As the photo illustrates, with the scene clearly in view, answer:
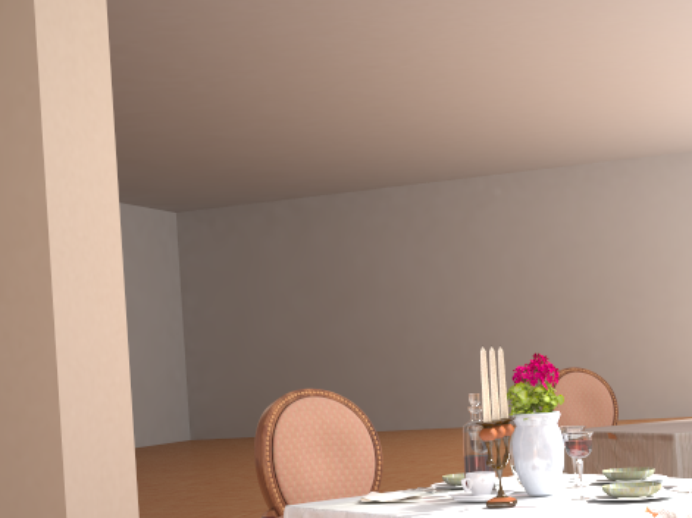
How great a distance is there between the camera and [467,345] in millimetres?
20892

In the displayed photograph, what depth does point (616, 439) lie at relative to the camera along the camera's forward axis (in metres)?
4.95

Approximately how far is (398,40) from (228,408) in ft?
38.0

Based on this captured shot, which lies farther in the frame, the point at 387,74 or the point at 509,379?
the point at 509,379

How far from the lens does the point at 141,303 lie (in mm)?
21756

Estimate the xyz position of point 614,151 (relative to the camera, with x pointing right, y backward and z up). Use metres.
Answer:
(3.97, -19.30, 1.57)

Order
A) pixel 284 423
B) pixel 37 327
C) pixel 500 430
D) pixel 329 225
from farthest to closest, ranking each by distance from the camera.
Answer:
pixel 329 225
pixel 37 327
pixel 284 423
pixel 500 430

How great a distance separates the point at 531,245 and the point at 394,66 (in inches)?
315

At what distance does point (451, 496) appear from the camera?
269 cm

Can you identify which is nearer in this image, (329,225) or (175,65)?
(175,65)

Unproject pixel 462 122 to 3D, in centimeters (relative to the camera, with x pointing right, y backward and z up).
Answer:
(144, -1632, 168)

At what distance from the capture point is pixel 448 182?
21.2 meters

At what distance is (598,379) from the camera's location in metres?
5.99

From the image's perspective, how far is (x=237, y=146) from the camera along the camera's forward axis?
17007 mm

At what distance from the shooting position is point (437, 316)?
21.1 m

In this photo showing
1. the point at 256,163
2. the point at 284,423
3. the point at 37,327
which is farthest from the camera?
the point at 256,163

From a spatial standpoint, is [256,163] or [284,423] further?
[256,163]

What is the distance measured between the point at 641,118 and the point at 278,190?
6562mm

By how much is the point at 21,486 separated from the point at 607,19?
7.43 m

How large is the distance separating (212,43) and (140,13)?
1143mm

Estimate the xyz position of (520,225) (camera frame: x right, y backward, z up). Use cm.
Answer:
(277, -2067, 53)

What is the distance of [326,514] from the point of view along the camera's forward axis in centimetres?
274

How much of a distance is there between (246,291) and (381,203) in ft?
9.41
